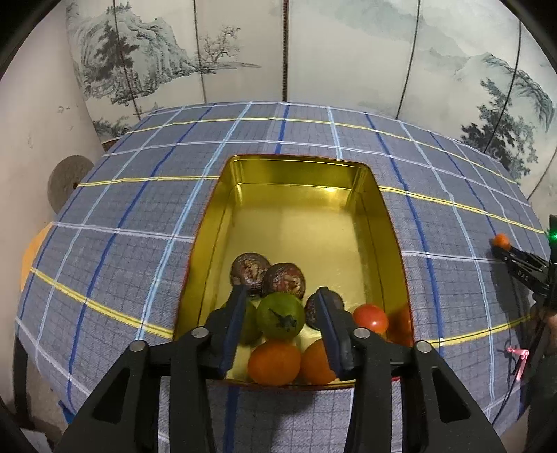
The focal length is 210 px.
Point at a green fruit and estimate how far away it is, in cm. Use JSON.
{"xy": [281, 318], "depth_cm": 13.5}
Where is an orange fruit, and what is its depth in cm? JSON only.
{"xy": [273, 363], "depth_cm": 12.8}
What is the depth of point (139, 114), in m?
0.978
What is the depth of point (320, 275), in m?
0.208
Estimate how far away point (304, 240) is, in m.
0.231
